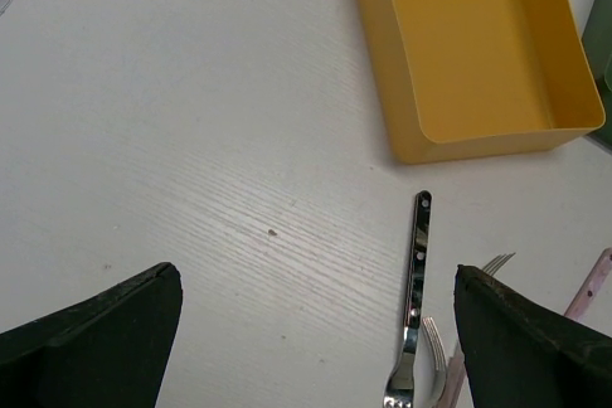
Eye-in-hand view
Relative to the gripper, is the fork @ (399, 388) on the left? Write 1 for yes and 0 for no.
0

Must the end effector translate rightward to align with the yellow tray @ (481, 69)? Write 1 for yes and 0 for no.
1

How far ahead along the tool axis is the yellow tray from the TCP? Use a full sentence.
The forward distance from the fingertips along the gripper's pointing direction to the yellow tray is 33 centimeters.

